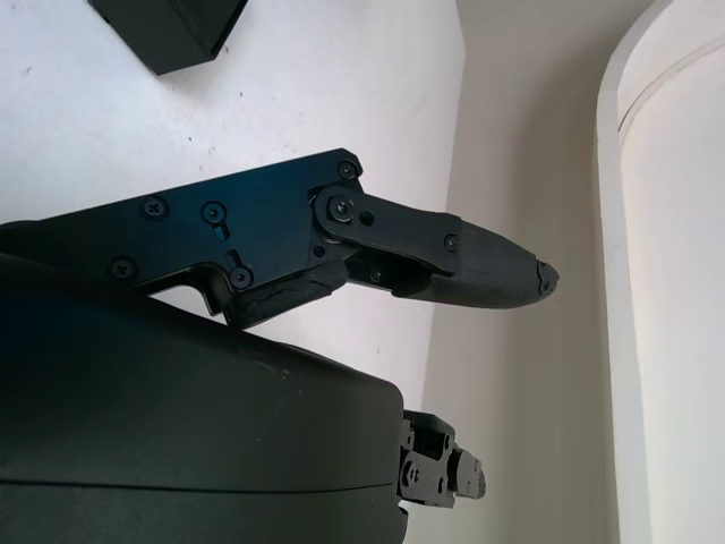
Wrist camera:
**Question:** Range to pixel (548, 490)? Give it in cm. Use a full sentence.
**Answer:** The distance between the lens and pixel (548, 490) is 51.1 cm.

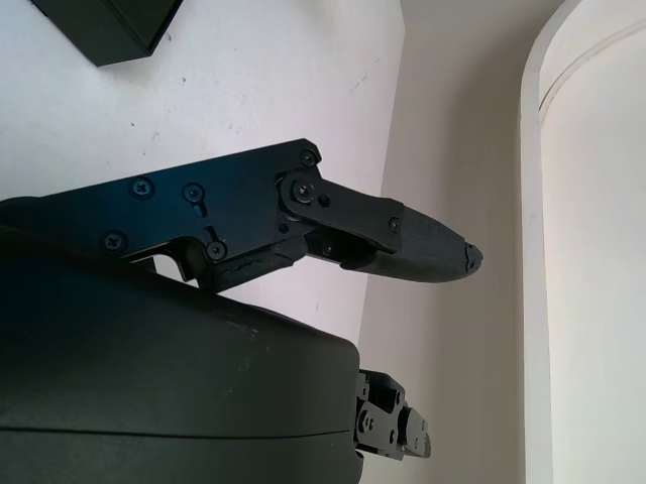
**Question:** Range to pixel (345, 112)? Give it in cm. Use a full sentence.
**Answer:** The distance between the lens and pixel (345, 112) is 53.7 cm.

